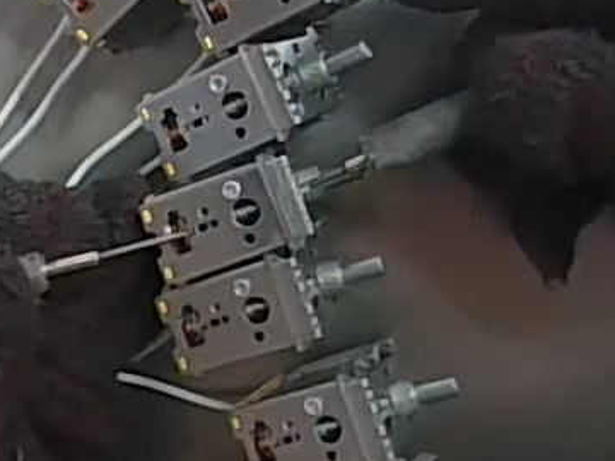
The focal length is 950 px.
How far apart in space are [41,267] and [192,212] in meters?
0.038

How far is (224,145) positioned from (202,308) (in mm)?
41

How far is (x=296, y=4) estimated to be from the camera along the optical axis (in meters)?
0.219

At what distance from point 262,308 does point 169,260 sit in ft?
0.083

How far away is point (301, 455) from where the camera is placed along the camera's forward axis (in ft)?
0.787

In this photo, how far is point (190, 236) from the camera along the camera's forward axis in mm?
231

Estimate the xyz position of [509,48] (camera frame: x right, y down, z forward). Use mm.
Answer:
(44, -40, 211)

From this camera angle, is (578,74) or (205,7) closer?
(578,74)

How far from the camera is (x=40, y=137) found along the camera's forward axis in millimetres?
286

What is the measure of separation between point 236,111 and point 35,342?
0.237ft

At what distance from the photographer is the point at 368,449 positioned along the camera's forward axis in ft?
0.759

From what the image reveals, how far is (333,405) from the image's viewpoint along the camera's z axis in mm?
234

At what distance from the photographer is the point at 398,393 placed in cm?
24.4

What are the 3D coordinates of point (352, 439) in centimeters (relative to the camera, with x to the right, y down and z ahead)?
(1.0, 5.0, 23.3)

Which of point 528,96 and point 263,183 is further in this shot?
point 263,183

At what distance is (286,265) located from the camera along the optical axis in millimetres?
226

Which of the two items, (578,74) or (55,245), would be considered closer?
(578,74)

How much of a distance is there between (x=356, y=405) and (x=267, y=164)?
0.061 metres

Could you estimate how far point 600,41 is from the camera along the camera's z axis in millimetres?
206

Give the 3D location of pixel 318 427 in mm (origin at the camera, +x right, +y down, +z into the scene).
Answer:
(2, 48, 237)

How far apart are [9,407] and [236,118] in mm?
85
